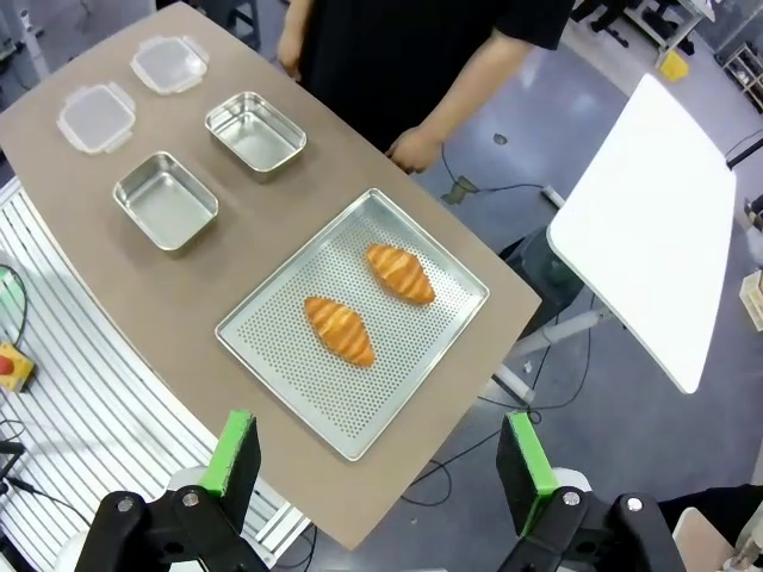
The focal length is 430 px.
Which would be less likely to stick out past the edges of a small coaster if placed on it, the bread seen at (340, 328) or the tray seen at (348, 404)?
(A) the bread (B) the tray
A
If only a small saucer is free to put one down on, which would fit on it less easily, the bread seen at (340, 328) or the tray seen at (348, 404)?
(A) the tray (B) the bread
A
